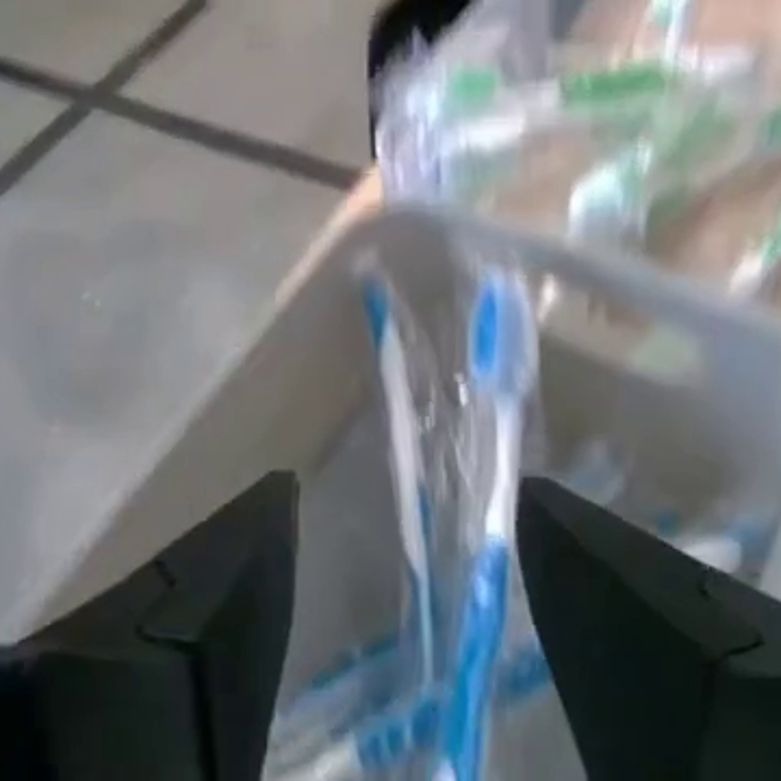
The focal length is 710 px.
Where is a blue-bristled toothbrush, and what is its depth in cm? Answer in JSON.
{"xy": [380, 302], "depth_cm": 19.0}
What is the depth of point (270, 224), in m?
1.53
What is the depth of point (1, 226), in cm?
160.1
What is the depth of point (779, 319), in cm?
16.2
